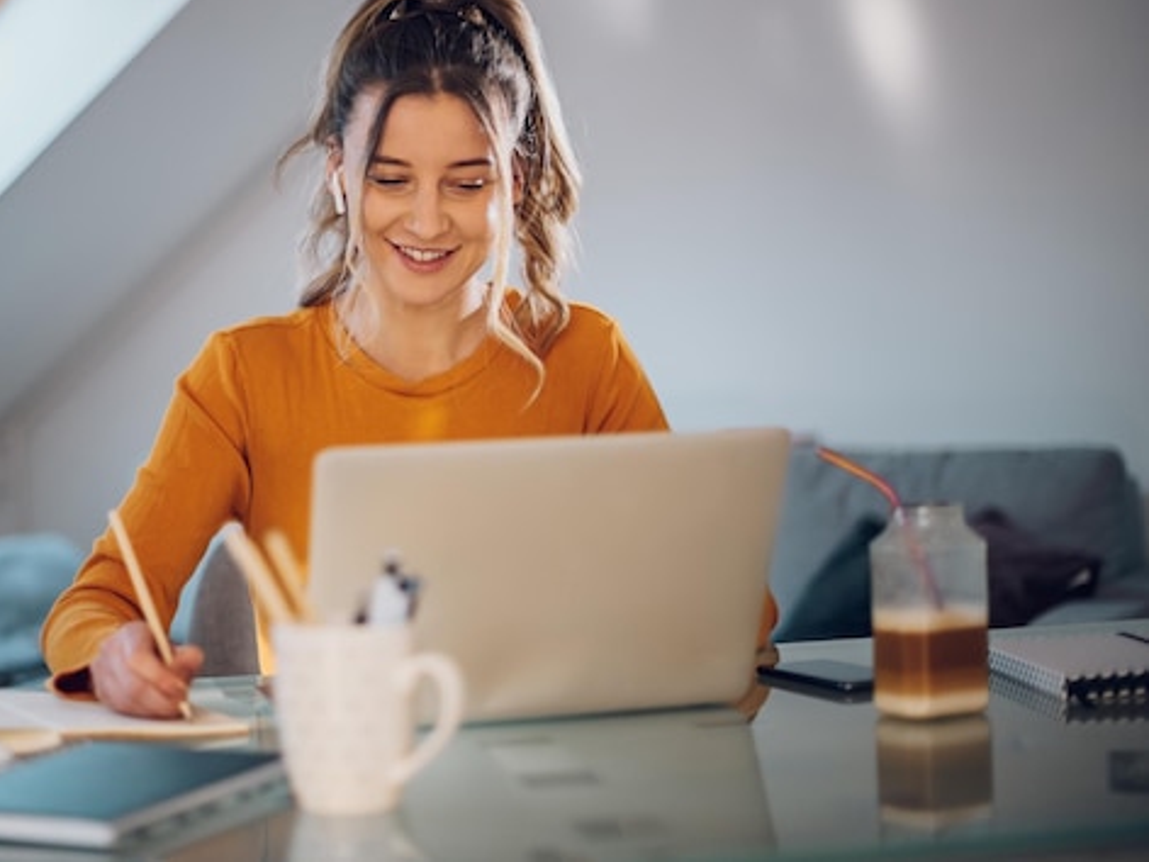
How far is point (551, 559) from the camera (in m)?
1.315
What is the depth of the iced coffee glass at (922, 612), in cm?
137.1
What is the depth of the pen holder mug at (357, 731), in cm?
111.6
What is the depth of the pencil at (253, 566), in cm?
114.0
